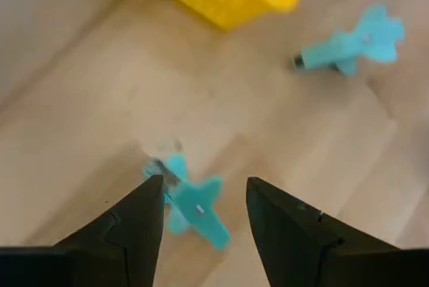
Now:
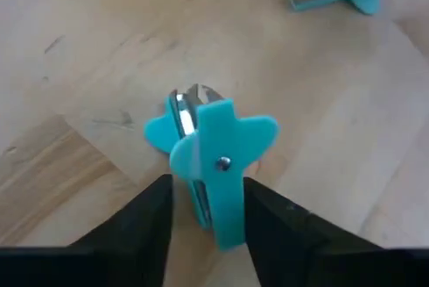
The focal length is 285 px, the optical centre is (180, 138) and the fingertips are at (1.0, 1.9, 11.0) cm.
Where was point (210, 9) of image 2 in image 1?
[237, 72]
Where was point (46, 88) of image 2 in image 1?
[128, 121]
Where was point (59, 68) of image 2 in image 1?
[136, 107]
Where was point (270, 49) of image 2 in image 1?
[277, 100]
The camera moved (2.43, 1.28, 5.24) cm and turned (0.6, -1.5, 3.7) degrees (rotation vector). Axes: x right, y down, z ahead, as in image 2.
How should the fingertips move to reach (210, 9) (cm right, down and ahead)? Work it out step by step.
Match in image 1: (237, 72)
Lens distortion: small
Without the rotation = (237, 72) rotated by (-0.6, 1.5, -3.7) degrees = (240, 71)
Parallax in y = 71 − 9 = 62 px
Pixels from centre = 71 − 138 = -67 px
Depth = (focal length × move down − pixels from centre × move ahead) ÷ parallax = (285 × 1.28 − (-67) × 5.24) ÷ 62 = (364.8 − (-351.08)) ÷ 62 = 715.88 ÷ 62 = 11.5 cm
Right of the camera = (x − centre x) × depth ÷ focal length = (210 − 180) × 11.5 ÷ 285 = 1.2 cm
Down from the camera = (y − centre y) × depth ÷ focal length = (9 − 138) × 11.5 ÷ 285 = -5.2 cm
Offset = (right, down, depth) − fingertips = (1.2, -5.2, 11.5) − (1.0, 1.9, 11.0) = (0.2, -7.1, 0.5) cm
Would the fingertips close on that exact spot? no
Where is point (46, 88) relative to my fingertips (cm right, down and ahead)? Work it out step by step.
Match in image 1: (128, 121)
Lens distortion: small
Without the rotation = (128, 121) rotated by (-0.6, 1.5, -3.7) degrees = (135, 127)
Parallax in x = 135 − 46 = 89 px
Pixels from centre = 135 − 180 = -45 px
Depth = (focal length × move right − pixels from centre × move ahead) ÷ parallax = (285 × 2.43 − (-45) × 5.24) ÷ 89 = (692.55 − (-235.8)) ÷ 89 = 928.35 ÷ 89 = 10.4 cm
Right of the camera = (x − centre x) × depth ÷ focal length = (46 − 180) × 10.4 ÷ 285 = -4.9 cm
Down from the camera = (y − centre y) × depth ÷ focal length = (88 − 138) × 10.4 ÷ 285 = -1.8 cm
Offset = (right, down, depth) − fingertips = (-4.9, -1.8, 10.4) − (1.0, 1.9, 11.0) = (-5.9, -3.7, -0.6) cm
Would the fingertips close on that exact spot? no
